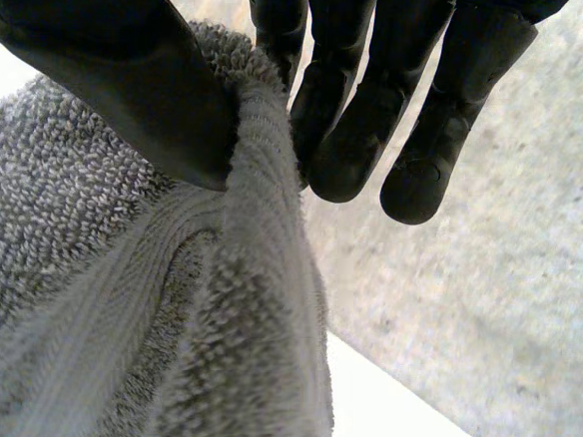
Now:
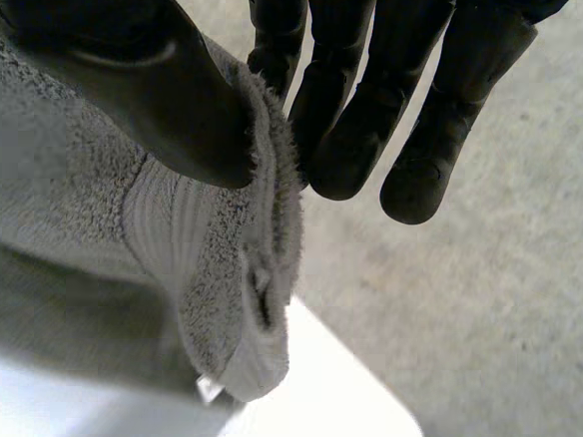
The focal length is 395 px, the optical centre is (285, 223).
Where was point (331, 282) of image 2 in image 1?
[479, 392]
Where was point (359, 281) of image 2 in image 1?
[514, 387]
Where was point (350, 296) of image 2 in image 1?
[507, 407]
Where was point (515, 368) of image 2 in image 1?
out of view
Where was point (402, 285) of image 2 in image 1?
[572, 387]
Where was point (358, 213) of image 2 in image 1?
[490, 307]
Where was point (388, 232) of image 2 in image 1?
[534, 325]
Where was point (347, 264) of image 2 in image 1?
[493, 369]
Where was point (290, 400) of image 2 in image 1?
out of view
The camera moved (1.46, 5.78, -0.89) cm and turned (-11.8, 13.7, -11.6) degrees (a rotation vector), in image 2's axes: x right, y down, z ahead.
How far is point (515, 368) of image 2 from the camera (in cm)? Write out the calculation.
Same point in image 1: out of view, so can't triangulate
Depth ≈ 59.3 cm
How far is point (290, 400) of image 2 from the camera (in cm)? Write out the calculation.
Same point in image 1: out of view, so can't triangulate
Depth ≈ 47.5 cm
